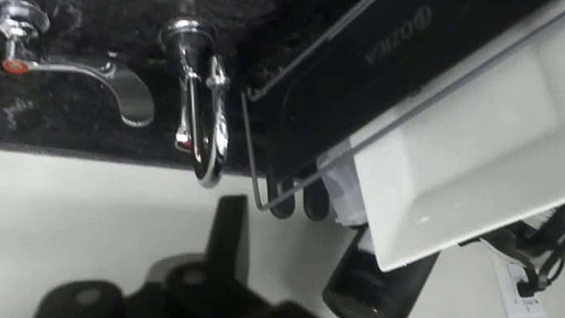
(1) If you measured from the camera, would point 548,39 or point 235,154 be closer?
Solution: point 548,39
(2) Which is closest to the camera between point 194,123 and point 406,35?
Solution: point 406,35
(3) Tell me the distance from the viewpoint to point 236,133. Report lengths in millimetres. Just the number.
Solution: 550
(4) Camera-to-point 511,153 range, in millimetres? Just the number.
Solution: 331
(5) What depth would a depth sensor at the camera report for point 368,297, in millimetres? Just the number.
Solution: 510
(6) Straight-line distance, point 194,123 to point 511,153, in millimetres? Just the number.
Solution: 272
